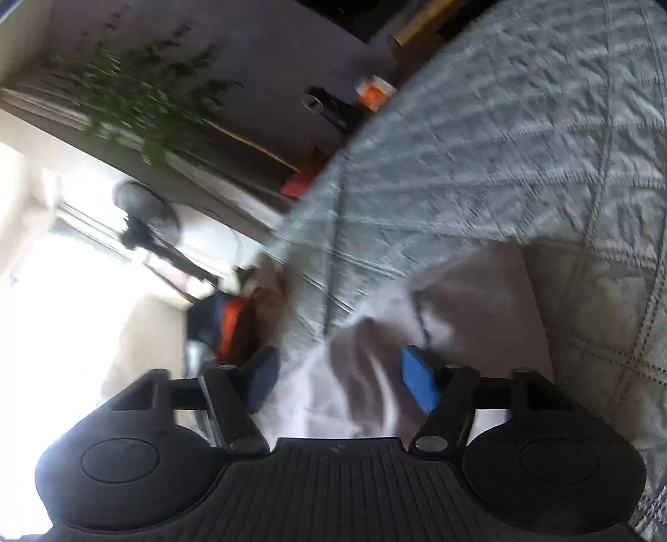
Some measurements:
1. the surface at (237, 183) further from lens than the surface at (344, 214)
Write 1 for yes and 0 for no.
1
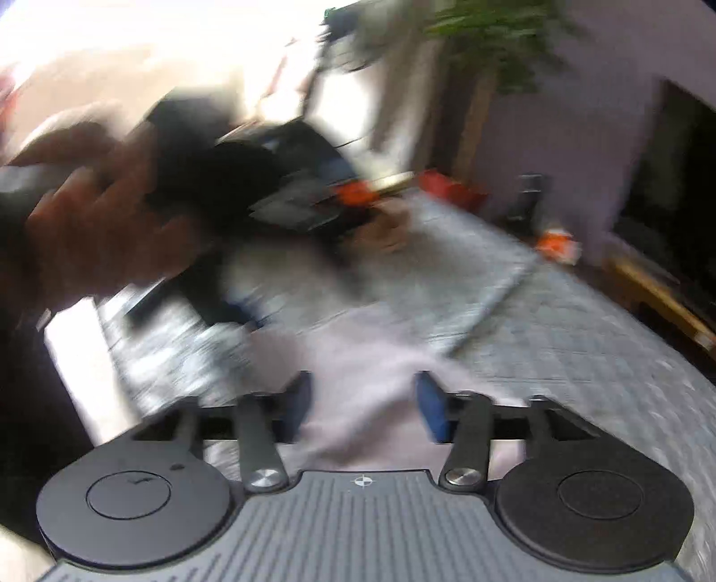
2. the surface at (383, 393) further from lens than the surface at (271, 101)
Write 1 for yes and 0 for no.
0
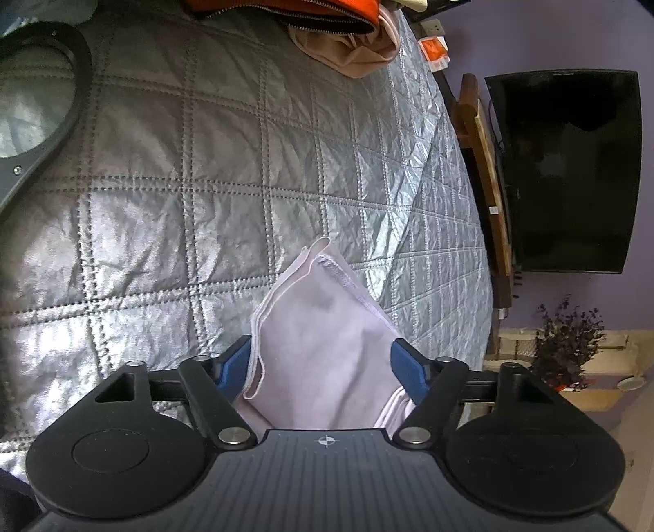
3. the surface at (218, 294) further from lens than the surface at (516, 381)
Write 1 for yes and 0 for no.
1
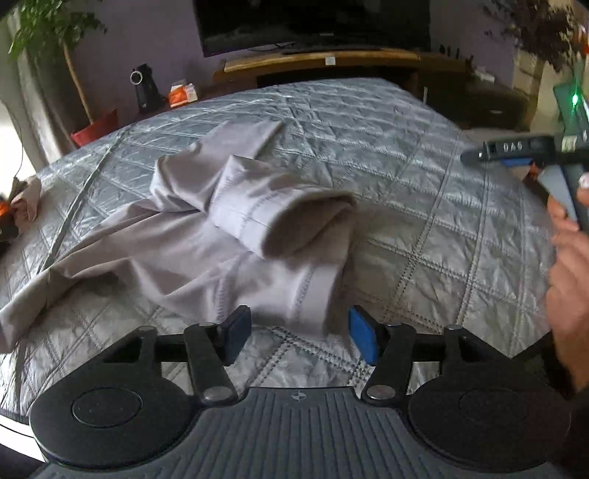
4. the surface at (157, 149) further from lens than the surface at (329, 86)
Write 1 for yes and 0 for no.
0
